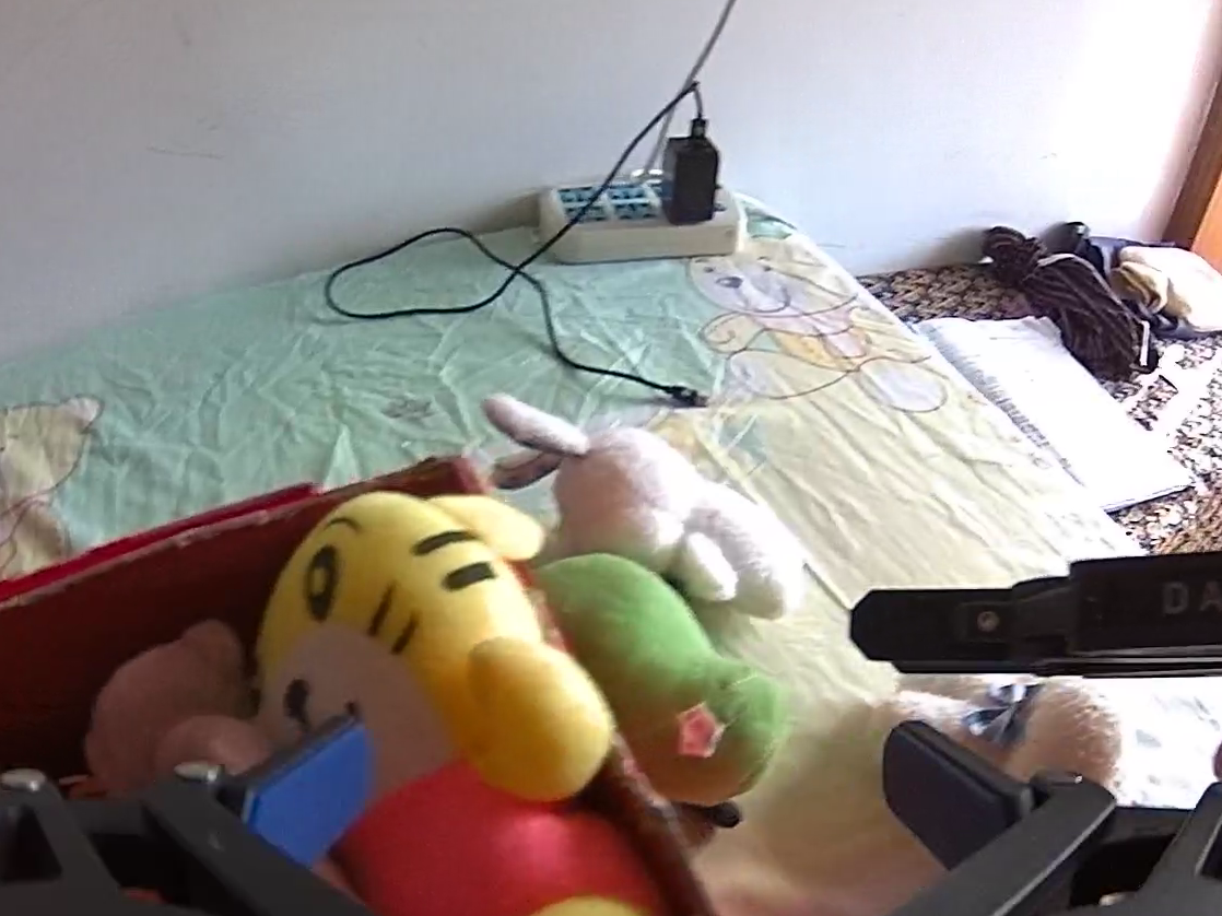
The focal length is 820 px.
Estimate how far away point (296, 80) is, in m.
0.499
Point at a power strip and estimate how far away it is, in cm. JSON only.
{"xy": [624, 223], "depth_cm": 62.4}
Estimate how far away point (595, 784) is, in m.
0.203
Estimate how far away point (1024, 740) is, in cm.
29.8
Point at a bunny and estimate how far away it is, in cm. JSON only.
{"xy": [631, 495], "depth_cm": 35.2}
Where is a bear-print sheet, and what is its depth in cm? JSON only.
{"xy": [837, 415], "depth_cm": 51.9}
